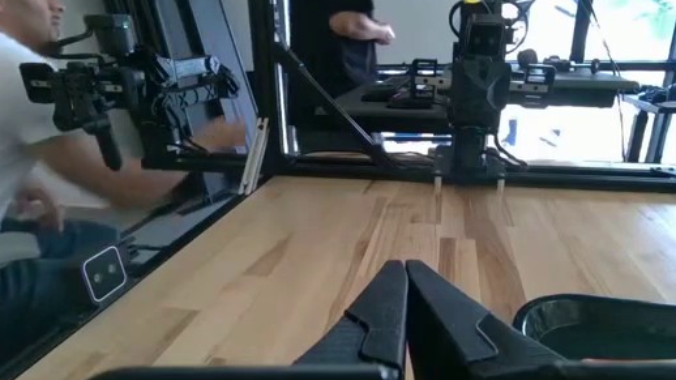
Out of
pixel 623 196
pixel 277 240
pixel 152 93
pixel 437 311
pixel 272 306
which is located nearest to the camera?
pixel 437 311

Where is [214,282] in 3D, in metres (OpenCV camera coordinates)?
(-0.132, 0.100, 0.462)

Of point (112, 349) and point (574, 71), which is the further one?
point (574, 71)

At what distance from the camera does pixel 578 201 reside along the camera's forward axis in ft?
2.112

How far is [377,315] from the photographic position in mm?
73

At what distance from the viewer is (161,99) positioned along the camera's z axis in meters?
0.801

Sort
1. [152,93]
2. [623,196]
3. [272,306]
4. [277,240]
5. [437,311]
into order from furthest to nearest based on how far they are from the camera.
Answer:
[152,93] > [623,196] > [277,240] > [272,306] > [437,311]

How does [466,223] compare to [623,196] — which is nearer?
[466,223]

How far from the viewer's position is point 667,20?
3245mm

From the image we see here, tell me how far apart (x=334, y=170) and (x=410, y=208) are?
0.668 feet

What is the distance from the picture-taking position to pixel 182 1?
102.01 inches

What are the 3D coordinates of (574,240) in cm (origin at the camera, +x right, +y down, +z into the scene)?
(30.3, 6.5, 52.0)

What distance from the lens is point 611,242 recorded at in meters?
0.512

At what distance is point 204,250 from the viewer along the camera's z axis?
0.537 meters

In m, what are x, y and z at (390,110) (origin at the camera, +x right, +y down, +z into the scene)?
(0.142, -0.210, 1.123)

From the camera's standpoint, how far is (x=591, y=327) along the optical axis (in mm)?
357

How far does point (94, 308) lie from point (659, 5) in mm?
4256

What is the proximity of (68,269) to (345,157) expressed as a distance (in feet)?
1.757

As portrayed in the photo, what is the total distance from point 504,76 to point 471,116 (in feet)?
0.508

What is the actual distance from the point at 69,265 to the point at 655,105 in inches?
110.68

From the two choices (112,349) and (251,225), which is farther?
(251,225)

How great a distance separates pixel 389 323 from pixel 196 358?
329 millimetres

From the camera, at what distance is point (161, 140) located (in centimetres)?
86.8
